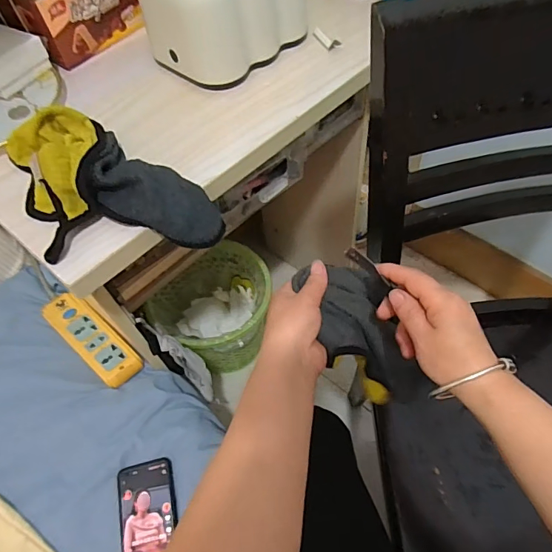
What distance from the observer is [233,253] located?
41.75 inches

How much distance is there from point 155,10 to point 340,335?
1.365 ft

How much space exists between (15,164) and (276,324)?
337 millimetres

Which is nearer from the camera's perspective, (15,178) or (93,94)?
(15,178)

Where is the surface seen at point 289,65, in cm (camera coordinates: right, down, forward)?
(2.1, -26.7, 58.5)

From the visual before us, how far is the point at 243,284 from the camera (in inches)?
43.99

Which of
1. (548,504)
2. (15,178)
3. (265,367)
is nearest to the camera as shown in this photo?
(548,504)

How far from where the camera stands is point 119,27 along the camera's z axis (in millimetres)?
635

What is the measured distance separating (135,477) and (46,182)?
38.4 centimetres

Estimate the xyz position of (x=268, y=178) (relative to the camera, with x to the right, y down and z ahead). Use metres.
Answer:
(-0.007, -0.128, 0.600)

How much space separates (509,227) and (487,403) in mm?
894

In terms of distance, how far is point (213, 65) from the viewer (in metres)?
0.542

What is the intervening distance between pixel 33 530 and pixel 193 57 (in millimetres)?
619

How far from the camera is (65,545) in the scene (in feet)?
1.751

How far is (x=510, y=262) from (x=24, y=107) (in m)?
1.047

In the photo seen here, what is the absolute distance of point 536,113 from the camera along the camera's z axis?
16.71 inches

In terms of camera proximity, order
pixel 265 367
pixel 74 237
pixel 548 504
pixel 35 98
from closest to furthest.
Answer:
pixel 548 504
pixel 265 367
pixel 74 237
pixel 35 98

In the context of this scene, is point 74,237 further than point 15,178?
No

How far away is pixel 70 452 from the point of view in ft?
1.963

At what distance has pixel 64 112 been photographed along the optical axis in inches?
19.05

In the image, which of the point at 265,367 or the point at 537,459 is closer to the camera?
the point at 537,459

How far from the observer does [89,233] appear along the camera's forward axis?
1.439ft

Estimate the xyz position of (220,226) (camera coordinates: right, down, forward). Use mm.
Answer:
(-54, -47, 448)
